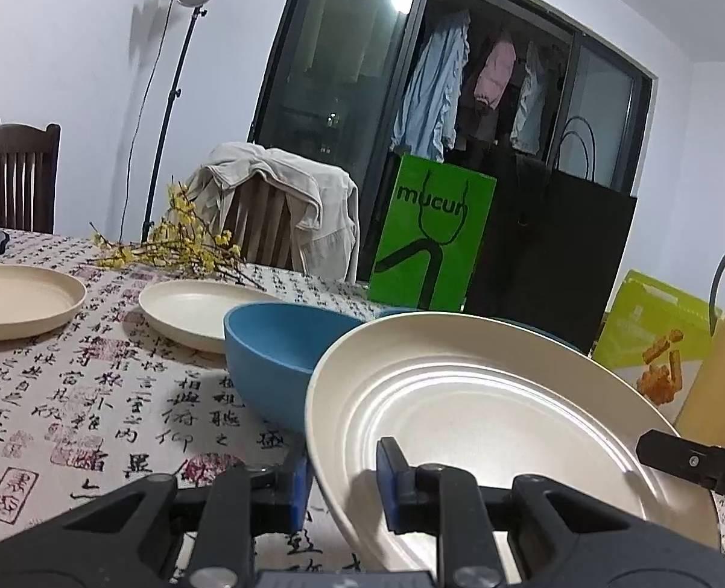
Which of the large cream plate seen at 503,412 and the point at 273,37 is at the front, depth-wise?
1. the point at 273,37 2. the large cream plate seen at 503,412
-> 2
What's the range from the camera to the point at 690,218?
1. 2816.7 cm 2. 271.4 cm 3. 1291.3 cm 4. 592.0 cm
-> 2
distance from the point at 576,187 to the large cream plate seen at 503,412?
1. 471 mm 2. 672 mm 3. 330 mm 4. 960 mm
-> 2
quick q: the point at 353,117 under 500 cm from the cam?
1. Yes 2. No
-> 1
